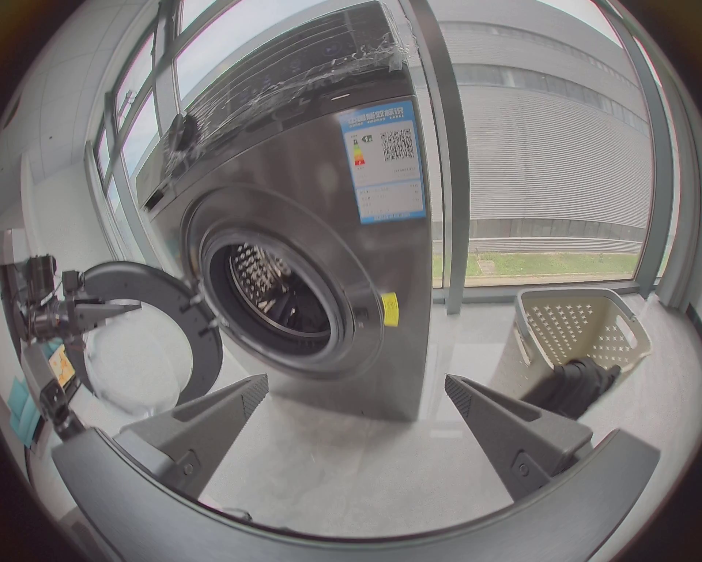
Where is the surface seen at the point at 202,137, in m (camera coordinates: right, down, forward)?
(-0.192, -0.185, 0.168)

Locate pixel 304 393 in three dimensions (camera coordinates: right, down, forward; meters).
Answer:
(-0.143, 0.342, 0.519)

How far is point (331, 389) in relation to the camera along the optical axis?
0.448 meters

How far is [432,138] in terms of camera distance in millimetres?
558

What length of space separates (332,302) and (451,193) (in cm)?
58.1

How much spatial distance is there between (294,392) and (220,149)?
63.8 cm

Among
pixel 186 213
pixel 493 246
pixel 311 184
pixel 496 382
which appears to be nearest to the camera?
pixel 311 184

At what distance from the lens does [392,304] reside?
0.245 metres

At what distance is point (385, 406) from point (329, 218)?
18.42 inches

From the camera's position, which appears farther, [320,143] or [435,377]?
[435,377]

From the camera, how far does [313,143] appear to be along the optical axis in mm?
161

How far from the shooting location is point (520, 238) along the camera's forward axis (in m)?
0.668

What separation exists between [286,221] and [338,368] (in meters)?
0.312

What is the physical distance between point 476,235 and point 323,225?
2.598 feet

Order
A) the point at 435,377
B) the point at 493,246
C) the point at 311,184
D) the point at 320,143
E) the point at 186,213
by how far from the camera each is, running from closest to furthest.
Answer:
1. the point at 320,143
2. the point at 311,184
3. the point at 186,213
4. the point at 435,377
5. the point at 493,246

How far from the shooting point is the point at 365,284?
243 millimetres

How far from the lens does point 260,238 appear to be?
25.1 centimetres

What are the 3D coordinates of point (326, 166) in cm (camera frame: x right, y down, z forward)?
(-2.5, -11.4, 17.2)

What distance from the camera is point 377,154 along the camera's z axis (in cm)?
15.5

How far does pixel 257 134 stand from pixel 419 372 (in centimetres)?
42.6

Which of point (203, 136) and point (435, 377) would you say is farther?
point (435, 377)

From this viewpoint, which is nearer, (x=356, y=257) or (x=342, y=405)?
(x=356, y=257)

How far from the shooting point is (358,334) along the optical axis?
306 mm
